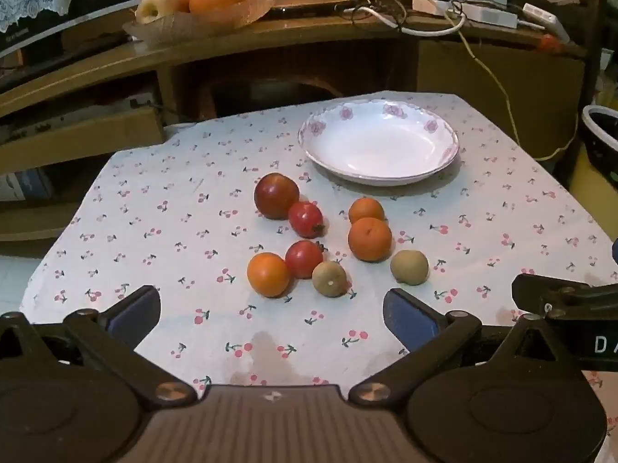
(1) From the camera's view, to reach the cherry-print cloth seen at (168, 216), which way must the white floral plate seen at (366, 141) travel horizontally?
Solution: left
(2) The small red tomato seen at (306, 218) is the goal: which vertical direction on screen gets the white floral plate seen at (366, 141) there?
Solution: down
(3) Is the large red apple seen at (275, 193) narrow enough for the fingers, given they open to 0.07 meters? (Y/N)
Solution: Y
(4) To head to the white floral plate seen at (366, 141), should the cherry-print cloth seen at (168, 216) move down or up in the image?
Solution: up
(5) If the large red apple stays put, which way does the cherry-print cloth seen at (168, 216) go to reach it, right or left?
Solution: right
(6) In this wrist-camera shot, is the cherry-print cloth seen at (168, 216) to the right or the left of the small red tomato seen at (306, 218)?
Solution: left
